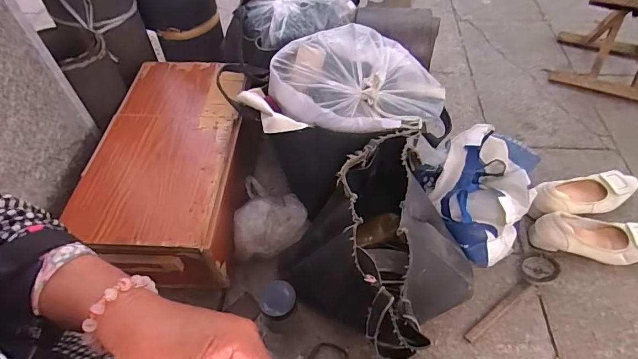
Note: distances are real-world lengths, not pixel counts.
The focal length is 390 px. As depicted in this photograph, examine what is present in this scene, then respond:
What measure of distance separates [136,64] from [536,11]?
119.1cm

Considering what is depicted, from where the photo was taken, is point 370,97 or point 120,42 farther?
point 120,42

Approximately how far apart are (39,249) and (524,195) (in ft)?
2.238

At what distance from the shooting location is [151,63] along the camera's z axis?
2.872 feet

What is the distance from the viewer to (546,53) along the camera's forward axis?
1.123m

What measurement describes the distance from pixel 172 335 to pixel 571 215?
2.574 ft

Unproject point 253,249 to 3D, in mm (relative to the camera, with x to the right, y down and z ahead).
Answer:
(-121, 130, 722)

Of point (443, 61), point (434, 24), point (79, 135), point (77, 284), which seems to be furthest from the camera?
point (443, 61)

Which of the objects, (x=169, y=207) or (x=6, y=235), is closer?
(x=6, y=235)

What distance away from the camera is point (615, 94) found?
1012mm

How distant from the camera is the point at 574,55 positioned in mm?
1113

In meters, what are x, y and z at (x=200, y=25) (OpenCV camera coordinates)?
(-0.293, -0.382, 0.963)

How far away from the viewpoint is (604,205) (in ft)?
2.629

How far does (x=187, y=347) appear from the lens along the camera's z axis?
221mm

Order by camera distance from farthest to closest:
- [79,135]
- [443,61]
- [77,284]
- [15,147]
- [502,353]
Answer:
[443,61] → [79,135] → [502,353] → [15,147] → [77,284]

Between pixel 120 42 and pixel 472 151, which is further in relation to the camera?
pixel 120 42

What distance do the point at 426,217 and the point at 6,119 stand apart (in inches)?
25.33

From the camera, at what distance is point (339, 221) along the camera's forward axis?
57.7 cm

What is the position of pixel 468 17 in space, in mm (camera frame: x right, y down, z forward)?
(493, -535, 1290)

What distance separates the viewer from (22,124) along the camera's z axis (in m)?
0.601

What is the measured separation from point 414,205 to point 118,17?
0.706m

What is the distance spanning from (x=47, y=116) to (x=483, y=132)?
746 millimetres

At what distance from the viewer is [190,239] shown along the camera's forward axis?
585mm
